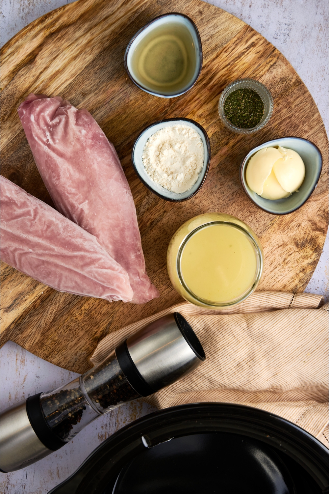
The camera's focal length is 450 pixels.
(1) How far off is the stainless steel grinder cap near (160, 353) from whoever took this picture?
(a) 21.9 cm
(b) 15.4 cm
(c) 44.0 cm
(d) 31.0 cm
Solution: (c)
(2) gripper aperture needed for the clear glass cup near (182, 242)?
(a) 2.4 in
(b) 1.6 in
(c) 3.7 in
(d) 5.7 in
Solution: (c)
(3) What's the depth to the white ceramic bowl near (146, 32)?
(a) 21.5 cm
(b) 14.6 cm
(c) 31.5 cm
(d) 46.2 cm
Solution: (d)
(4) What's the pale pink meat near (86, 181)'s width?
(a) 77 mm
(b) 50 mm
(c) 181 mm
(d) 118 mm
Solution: (a)
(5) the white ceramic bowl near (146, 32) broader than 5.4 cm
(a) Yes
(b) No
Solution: (a)
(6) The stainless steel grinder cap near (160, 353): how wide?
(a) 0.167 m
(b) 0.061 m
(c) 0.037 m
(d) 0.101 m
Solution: (b)
